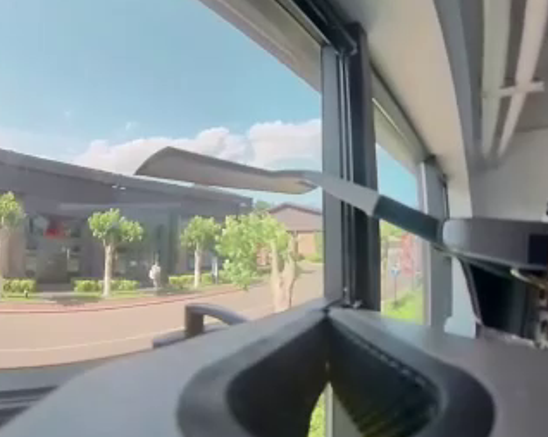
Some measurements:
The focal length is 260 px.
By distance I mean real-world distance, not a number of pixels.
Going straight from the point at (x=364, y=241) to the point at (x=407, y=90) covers 871 mm.
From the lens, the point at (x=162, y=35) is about 388 mm away.
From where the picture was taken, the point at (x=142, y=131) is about 389 mm away.
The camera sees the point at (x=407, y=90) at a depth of 1024 mm.
